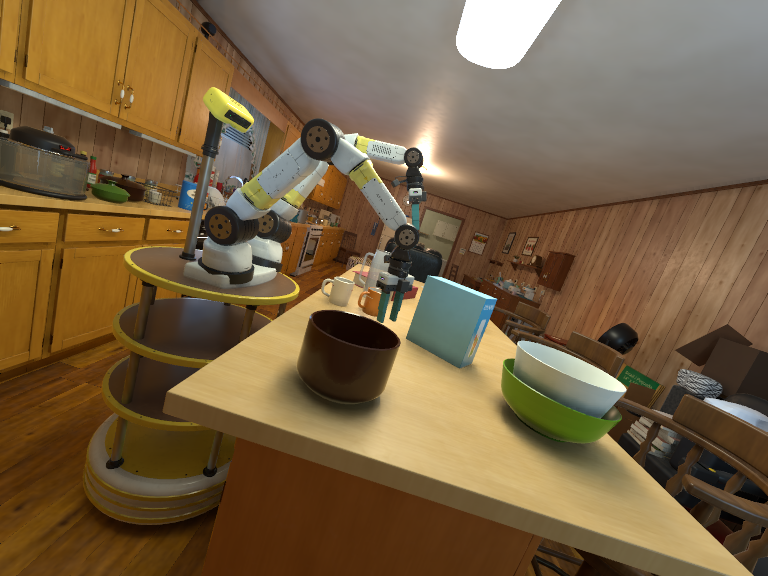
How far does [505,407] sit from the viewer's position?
29.90 inches

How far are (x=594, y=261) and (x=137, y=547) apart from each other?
480.5 cm

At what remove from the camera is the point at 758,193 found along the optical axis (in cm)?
238.3

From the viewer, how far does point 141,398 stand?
1.06m

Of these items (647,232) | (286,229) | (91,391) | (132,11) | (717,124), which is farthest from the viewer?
(647,232)

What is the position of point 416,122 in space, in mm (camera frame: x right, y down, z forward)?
(362, -1841, 3495)

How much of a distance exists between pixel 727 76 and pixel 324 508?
8.233 ft

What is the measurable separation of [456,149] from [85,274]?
3.79m

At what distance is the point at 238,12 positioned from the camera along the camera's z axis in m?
2.42

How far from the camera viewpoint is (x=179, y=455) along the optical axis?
1176mm

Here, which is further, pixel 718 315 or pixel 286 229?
pixel 718 315

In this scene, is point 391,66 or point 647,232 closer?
point 391,66

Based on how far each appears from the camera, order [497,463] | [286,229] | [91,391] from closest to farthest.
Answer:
[497,463], [286,229], [91,391]

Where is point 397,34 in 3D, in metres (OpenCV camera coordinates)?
(0.088, -1.658, 2.056)

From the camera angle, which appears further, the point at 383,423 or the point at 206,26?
the point at 206,26

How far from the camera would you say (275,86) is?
3.82 metres

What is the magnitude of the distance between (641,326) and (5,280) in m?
4.43

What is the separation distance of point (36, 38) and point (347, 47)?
178.4cm

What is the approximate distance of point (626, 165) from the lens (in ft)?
9.42

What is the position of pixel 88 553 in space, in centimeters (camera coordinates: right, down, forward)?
(-92.1, 82.8, 98.0)

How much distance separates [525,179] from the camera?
4282 mm

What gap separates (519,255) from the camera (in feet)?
21.59

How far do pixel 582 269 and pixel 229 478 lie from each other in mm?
4759
